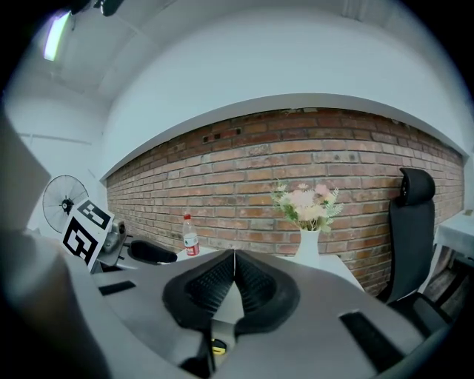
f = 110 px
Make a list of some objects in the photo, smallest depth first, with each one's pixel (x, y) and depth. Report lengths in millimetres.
pink flower bouquet: [309, 209]; 254 mm
white vase: [307, 254]; 269 mm
plastic bottle: [189, 232]; 456 mm

